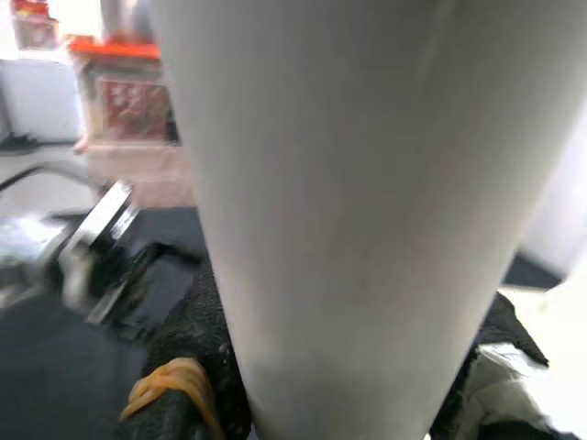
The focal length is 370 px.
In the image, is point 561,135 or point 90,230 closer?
point 561,135

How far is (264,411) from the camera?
0.213 feet

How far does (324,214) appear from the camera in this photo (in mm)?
46

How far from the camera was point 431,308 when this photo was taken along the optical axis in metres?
0.054

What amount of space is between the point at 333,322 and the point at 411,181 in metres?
0.025

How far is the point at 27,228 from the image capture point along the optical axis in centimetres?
26.5

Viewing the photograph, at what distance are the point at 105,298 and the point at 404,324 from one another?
28.5 centimetres

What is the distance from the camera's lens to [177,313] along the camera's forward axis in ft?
0.224

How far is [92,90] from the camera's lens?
101.3cm

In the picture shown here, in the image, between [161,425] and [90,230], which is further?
[90,230]

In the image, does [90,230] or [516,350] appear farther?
[90,230]

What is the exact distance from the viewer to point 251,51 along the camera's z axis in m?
0.040

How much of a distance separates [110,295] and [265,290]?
274mm

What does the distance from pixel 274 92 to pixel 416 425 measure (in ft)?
0.206

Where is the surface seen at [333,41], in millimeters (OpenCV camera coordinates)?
(4, -18, 38)

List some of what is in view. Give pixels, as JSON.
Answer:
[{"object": "orange band", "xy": [170, 386]}]

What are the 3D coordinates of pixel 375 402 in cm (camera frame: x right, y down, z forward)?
(1.4, 3.3, 6.4)

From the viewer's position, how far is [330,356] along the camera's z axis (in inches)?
2.33
